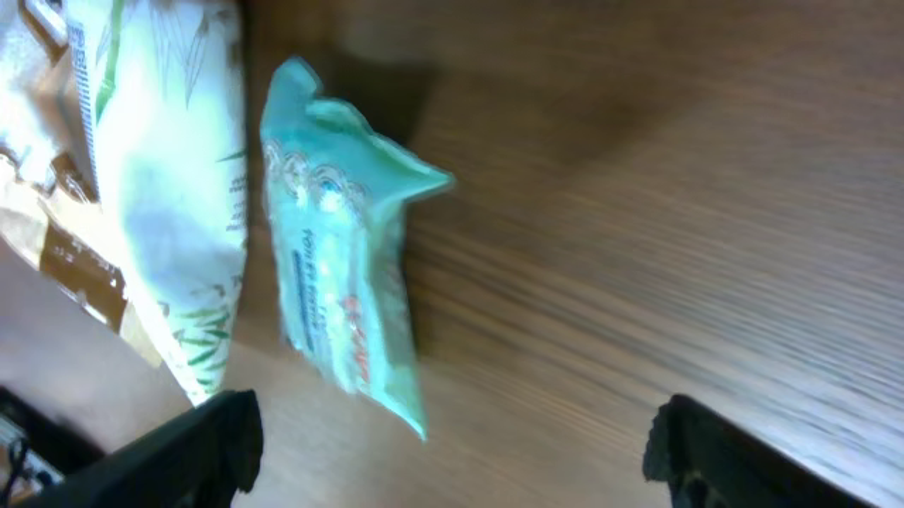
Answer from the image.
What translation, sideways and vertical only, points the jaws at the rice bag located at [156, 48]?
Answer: Left: 9.3 centimeters and up: 7.0 centimeters.
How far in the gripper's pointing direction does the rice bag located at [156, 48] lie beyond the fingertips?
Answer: 8.5 centimeters.
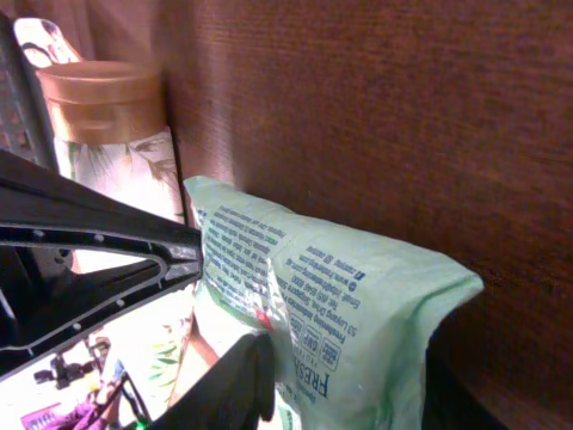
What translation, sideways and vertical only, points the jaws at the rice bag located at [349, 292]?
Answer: Right: 0.5 centimeters and up: 2.4 centimeters.
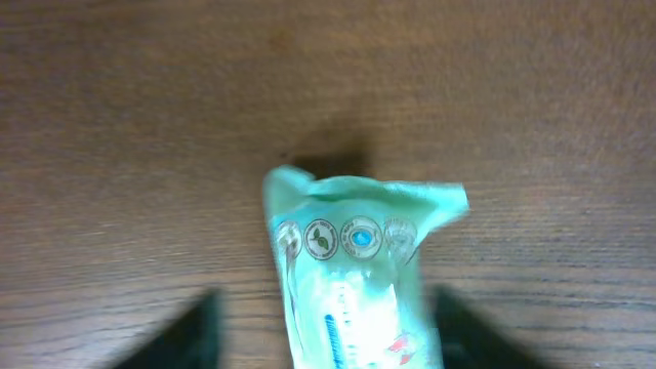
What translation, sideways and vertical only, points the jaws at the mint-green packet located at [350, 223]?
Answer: Right: 0.7 centimeters and up: 1.4 centimeters.
